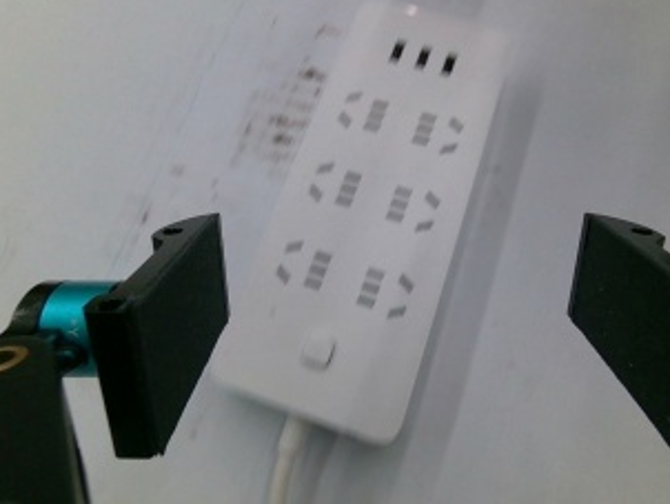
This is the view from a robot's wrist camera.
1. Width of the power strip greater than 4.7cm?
yes
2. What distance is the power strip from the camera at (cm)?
Somewhere near 22.6cm.
